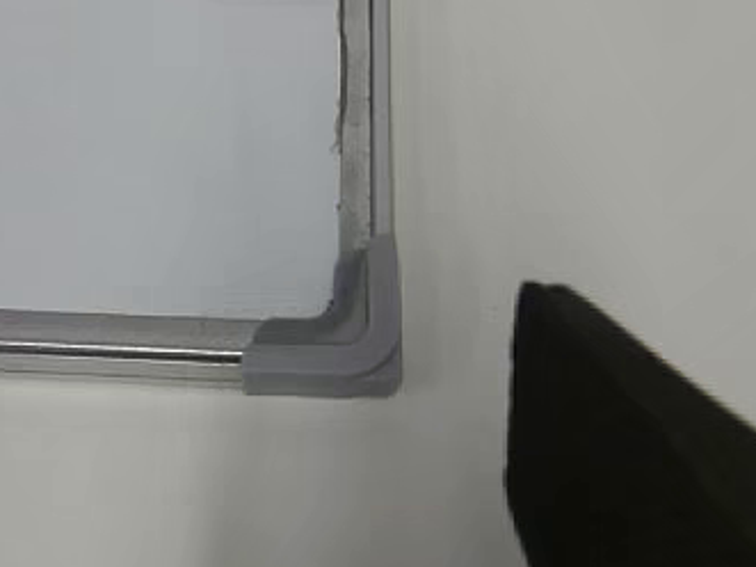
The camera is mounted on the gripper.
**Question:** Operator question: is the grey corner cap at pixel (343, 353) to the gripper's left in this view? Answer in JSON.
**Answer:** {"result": false}

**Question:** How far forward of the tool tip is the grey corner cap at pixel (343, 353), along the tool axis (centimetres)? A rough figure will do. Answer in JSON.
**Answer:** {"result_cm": 16}

